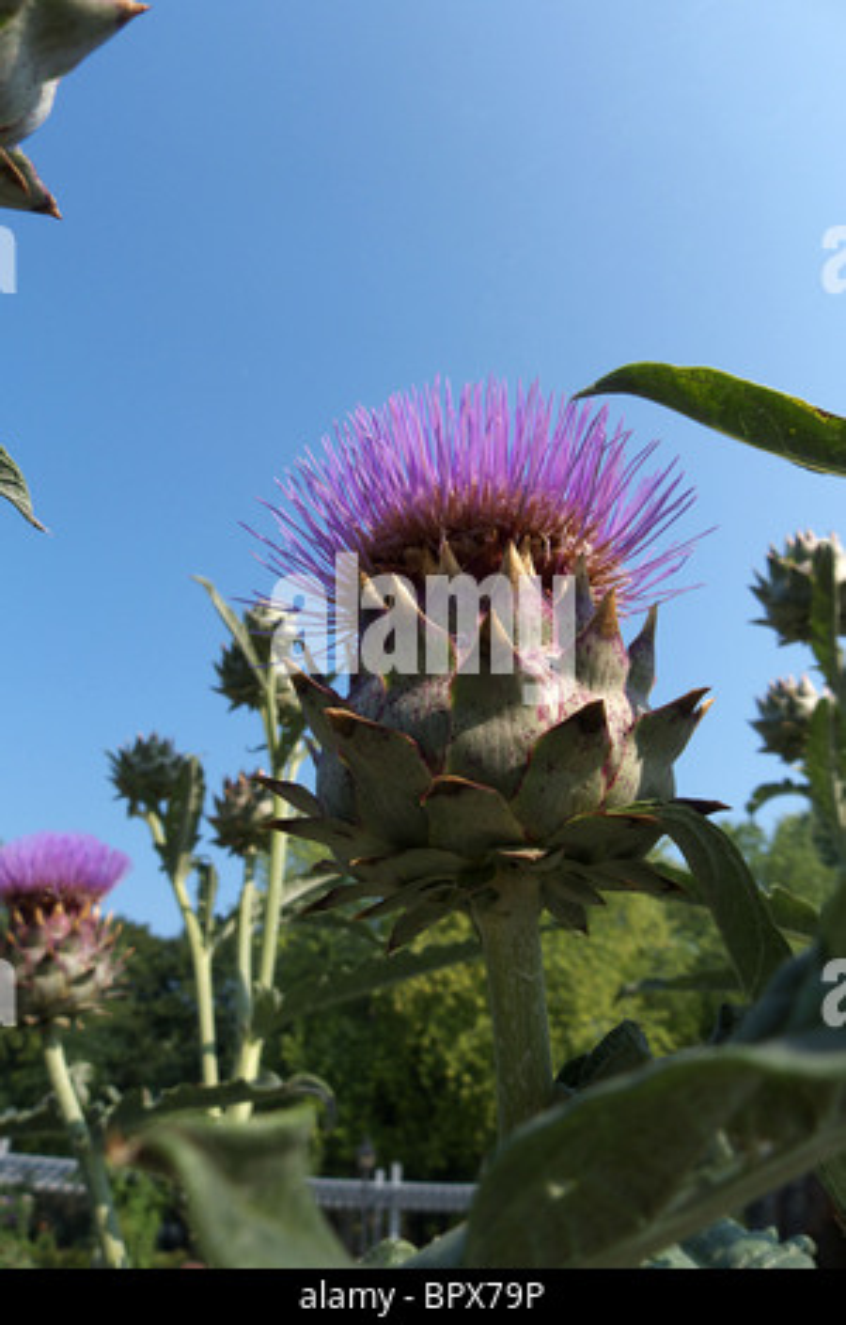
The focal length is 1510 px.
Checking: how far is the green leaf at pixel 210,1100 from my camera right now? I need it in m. Estimated at 0.697 meters.
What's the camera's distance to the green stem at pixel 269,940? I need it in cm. About 87.8 centimeters.
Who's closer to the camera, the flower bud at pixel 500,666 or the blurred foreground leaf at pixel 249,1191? The blurred foreground leaf is closer to the camera.
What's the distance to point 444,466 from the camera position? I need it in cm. Roughly 51.0 centimeters from the viewpoint.
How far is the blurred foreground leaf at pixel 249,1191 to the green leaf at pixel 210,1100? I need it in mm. I get 442 millimeters.
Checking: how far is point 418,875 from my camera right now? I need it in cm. It's roughly 43.6 centimeters from the lens.
